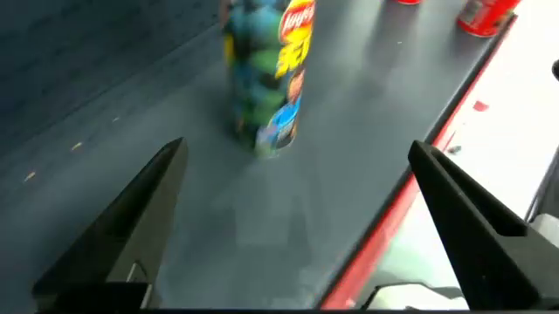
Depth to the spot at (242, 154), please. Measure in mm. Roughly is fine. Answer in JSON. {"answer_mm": 327}
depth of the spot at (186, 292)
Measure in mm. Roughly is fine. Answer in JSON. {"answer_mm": 251}
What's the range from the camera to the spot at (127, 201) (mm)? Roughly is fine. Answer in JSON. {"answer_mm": 88}
